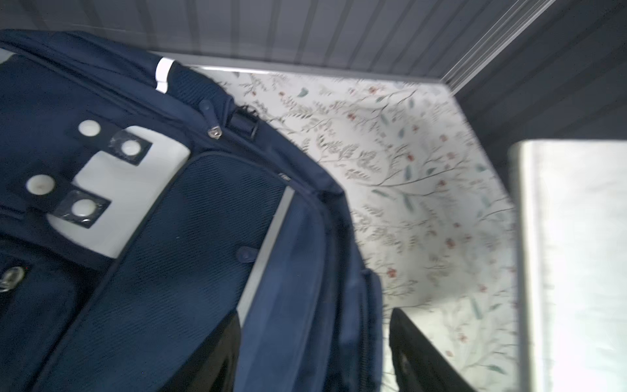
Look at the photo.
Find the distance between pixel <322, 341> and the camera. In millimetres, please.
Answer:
189 millimetres
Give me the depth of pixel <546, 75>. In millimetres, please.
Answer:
423 millimetres
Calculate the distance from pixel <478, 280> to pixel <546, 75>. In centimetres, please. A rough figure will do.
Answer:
40 centimetres
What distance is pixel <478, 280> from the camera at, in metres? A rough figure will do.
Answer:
0.35 metres
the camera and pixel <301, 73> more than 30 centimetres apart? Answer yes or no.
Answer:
Yes
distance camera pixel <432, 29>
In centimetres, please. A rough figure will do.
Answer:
43 centimetres
